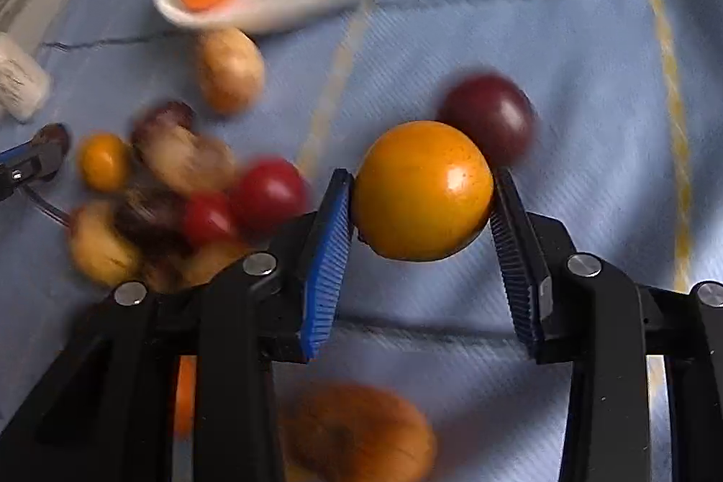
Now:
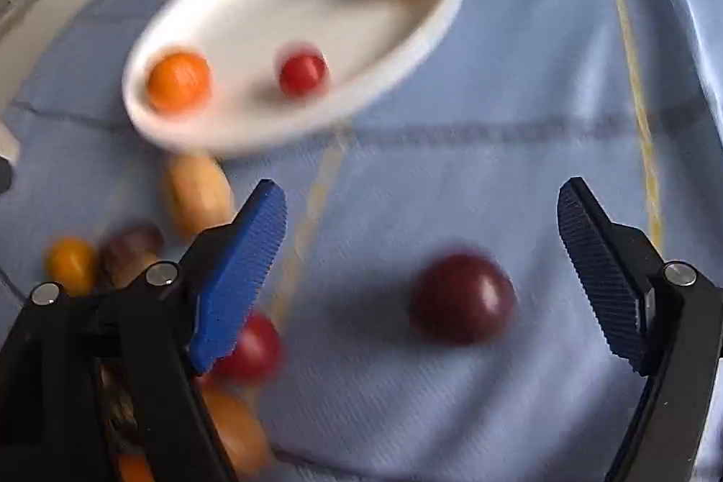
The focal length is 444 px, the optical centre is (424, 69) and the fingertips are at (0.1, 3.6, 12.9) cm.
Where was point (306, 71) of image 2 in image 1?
out of view
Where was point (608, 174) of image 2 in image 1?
[620, 22]
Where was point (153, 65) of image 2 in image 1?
out of view
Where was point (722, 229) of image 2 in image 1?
out of view
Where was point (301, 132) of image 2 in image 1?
[326, 5]
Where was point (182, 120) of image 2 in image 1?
[212, 9]
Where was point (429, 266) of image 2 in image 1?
[452, 86]
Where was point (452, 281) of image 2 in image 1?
[476, 98]
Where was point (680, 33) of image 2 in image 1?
out of view
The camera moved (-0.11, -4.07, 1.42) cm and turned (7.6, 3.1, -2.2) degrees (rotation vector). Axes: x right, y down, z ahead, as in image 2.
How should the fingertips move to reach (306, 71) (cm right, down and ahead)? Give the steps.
Same point in image 1: out of view, so can't triangulate
Depth by eye ≈ 24.0 cm
Right of the camera ≈ -6.6 cm
Down from the camera ≈ 0.1 cm
Offset = (right, down, depth) - fingertips = (-6.6, 0.1, 24.0) - (0.1, 3.6, 12.9) = (-6.7, -3.5, 11.1) cm
Between the fingers? no
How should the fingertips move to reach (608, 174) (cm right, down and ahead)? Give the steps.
Same point in image 1: (620, 22)
Lens distortion: too large to triangulate
Depth by eye ≈ 18.3 cm
Right of the camera ≈ 8.2 cm
Down from the camera ≈ 4.7 cm
Offset = (right, down, depth) - fingertips = (8.2, 4.7, 18.3) - (0.1, 3.6, 12.9) = (8.1, 1.1, 5.4) cm
Between the fingers? no
